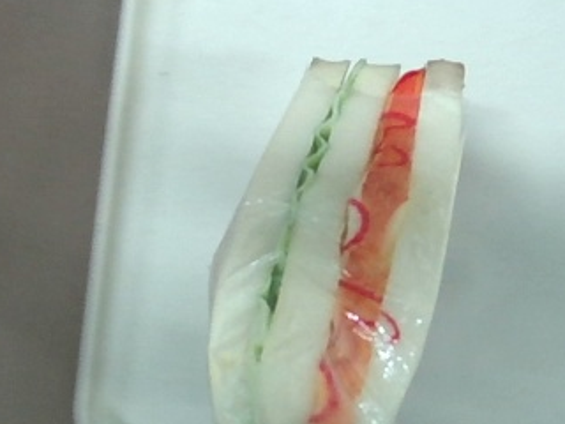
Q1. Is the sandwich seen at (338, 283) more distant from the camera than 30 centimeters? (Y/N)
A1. N

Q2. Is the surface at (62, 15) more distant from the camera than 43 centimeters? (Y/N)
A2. N

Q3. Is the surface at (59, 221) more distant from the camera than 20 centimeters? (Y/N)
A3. Y

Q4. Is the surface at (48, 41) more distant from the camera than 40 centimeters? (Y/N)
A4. N

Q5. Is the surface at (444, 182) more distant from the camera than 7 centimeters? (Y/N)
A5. Y

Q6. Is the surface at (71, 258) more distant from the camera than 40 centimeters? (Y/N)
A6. N

